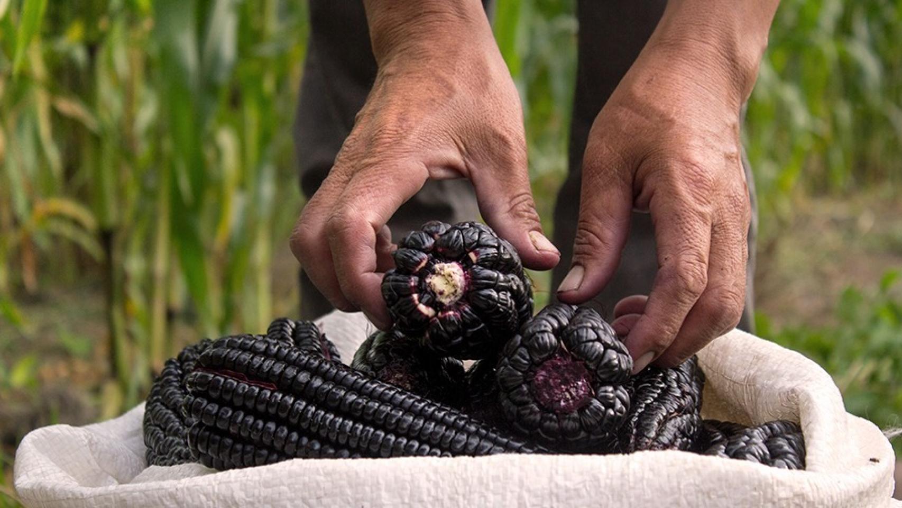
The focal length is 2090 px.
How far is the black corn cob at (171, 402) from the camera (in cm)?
85.5
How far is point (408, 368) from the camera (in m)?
0.828
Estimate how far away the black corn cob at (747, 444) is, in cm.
78.0
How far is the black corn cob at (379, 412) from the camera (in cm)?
78.5
